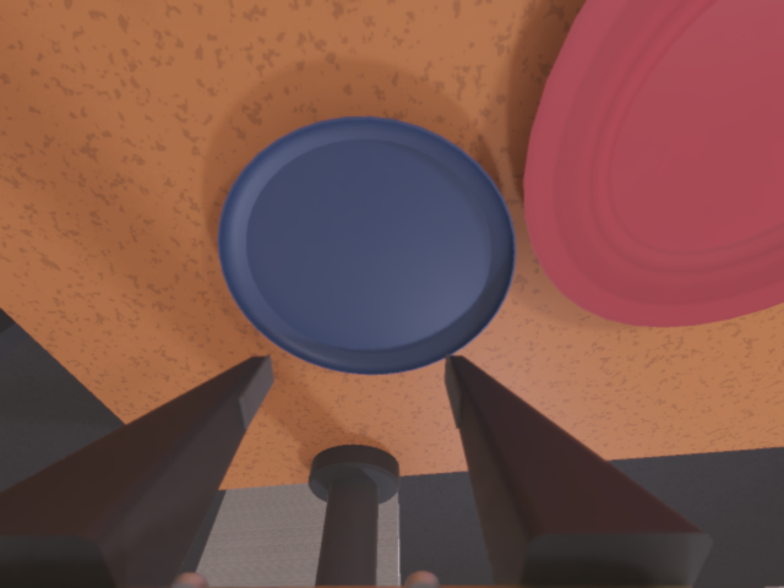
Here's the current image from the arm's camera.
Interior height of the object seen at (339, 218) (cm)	1
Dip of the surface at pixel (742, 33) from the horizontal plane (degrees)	0
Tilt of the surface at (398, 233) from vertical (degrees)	90
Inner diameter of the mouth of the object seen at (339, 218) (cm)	16
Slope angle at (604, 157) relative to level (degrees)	20
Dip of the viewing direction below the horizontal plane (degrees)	54
